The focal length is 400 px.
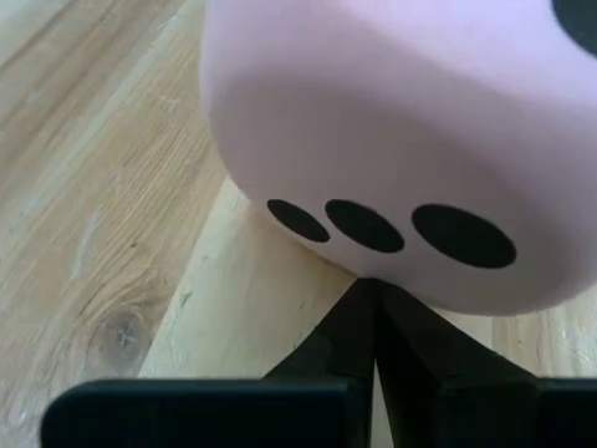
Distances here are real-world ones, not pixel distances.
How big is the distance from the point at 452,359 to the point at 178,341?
6.1 cm

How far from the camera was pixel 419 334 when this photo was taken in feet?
0.232

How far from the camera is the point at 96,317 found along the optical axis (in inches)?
3.70

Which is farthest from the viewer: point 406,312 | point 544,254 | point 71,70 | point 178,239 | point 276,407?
point 71,70

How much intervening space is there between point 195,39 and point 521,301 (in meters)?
0.132

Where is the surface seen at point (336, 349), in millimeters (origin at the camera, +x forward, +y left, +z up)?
(66, -6, -21)

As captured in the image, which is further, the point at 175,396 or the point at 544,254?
the point at 544,254

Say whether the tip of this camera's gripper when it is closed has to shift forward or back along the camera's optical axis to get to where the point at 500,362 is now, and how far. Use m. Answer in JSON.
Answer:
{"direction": "back", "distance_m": 0.048}

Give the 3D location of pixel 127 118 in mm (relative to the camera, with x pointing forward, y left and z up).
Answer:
(122, 49, 30)

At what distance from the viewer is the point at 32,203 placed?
0.105 meters

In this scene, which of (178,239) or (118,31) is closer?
(178,239)

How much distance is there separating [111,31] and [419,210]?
127 millimetres

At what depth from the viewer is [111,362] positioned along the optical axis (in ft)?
0.295

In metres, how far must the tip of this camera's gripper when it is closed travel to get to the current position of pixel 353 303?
0.022

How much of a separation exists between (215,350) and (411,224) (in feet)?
0.178

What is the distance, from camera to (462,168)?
51mm

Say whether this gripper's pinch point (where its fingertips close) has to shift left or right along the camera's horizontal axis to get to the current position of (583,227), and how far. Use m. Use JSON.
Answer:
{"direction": "right", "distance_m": 0.017}

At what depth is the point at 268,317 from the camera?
99 millimetres

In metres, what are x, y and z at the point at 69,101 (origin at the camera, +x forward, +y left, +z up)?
(0.122, 0.065, 0.035)

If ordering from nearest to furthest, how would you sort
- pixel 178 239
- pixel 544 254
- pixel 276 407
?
1. pixel 276 407
2. pixel 544 254
3. pixel 178 239

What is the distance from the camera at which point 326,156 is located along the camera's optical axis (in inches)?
2.53

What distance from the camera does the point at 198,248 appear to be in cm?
10.5

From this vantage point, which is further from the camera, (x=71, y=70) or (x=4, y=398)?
(x=71, y=70)

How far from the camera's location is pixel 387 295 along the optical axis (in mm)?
91

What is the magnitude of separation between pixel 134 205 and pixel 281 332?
0.165 ft

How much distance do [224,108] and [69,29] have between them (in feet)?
0.329

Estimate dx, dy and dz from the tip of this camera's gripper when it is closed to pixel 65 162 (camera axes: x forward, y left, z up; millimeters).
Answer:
(5, 82, 36)
